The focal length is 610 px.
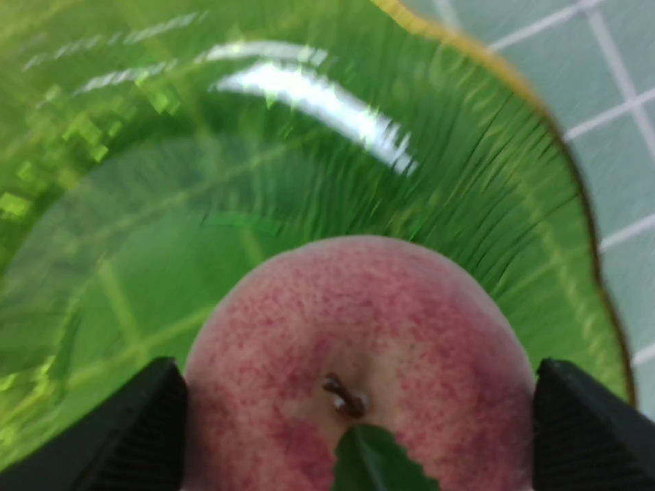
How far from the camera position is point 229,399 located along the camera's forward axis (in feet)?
0.33

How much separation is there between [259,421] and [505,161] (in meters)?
0.16

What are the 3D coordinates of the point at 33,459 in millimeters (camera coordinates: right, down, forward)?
(-39, 28, 83)

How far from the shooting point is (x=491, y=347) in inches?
4.19

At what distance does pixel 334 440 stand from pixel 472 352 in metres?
0.03

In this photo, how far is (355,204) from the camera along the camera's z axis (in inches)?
8.73

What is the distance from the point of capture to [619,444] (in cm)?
8.4

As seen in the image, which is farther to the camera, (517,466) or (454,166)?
(454,166)

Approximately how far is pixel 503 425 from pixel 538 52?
0.20m

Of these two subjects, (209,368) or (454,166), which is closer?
(209,368)

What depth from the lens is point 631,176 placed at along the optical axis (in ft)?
0.81

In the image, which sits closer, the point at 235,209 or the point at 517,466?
the point at 517,466

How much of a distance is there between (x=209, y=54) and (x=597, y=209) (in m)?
0.16

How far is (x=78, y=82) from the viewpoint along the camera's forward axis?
225 millimetres

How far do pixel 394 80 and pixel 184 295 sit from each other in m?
0.11

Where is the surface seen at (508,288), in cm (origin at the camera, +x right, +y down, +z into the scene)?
(6.5, 1.6, 22.0)

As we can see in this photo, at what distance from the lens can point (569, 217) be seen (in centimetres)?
21.7

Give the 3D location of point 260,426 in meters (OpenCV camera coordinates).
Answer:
(-0.011, 0.029, 0.098)

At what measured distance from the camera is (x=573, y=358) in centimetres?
21.0

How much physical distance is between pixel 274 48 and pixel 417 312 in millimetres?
156

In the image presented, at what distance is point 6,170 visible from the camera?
8.65 inches
